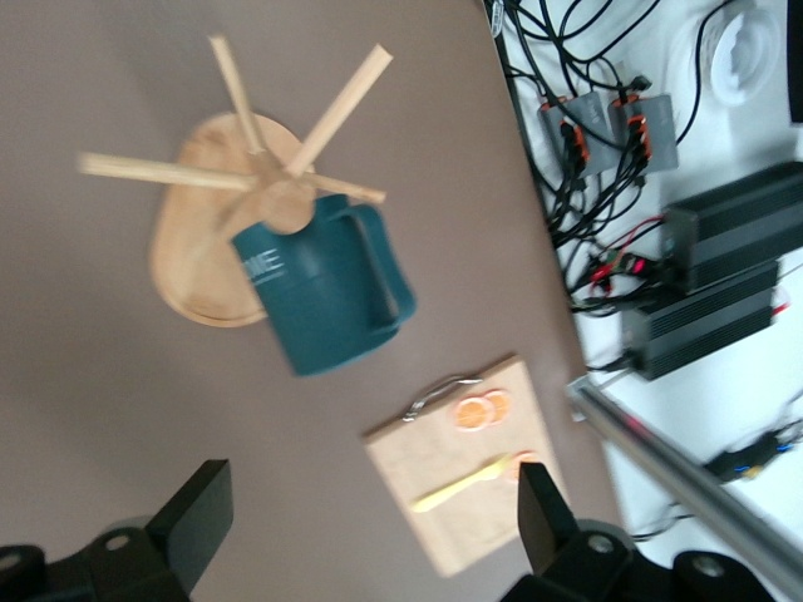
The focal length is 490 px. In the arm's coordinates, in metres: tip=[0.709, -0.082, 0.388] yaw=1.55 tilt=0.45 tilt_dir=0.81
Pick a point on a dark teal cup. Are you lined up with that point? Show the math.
Dark teal cup: at (330, 296)
Spot straight below the gripper: (309, 333)
Offset right in the picture ≈ 0.015 m
Offset up in the picture ≈ 0.021 m
Picture right, in the arm's axes = (cos(yaw), sin(yaw)) = (cos(1.55), sin(1.55)) = (0.021, 1.000)
Picture up, in the arm's axes = (-sin(yaw), cos(yaw)) = (-1.000, 0.021)
Move = offset right × picture right + offset up × picture up = 0.015 × (0.021, 1.000) + 0.021 × (-1.000, 0.021) = (-0.021, 0.015) m
Goal = tip + move = (0.709, -0.082) + (-0.021, 0.015) = (0.688, -0.067) m
Length of the move = √((-0.021)² + 0.015²) = 0.026 m
Lined up (within 0.02 m)? 0.026 ≥ 0.02, so no
